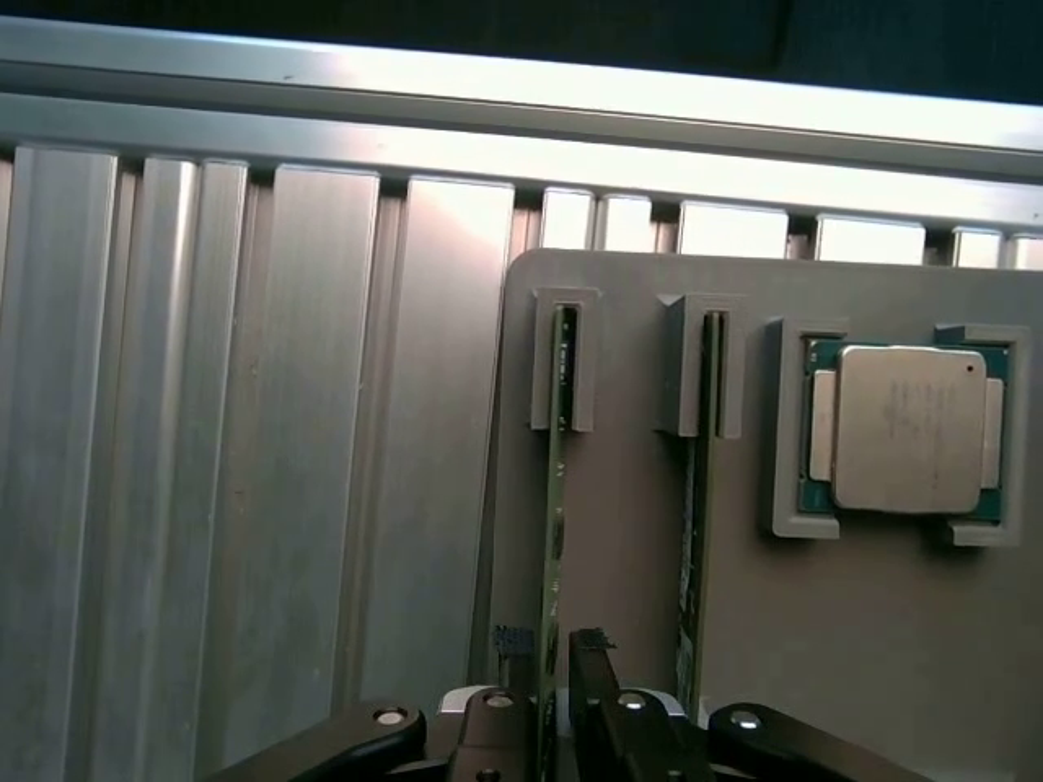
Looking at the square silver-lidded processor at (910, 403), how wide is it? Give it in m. Roughly 0.037 m.
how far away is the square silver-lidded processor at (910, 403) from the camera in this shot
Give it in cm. 16.3 cm.
